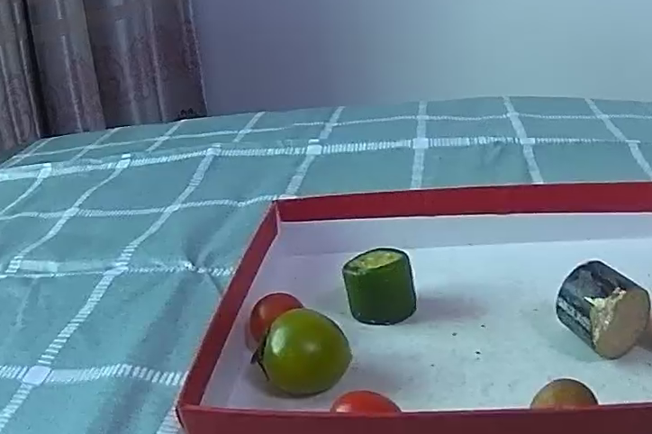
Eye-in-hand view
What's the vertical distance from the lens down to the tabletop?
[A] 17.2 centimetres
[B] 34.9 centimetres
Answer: A
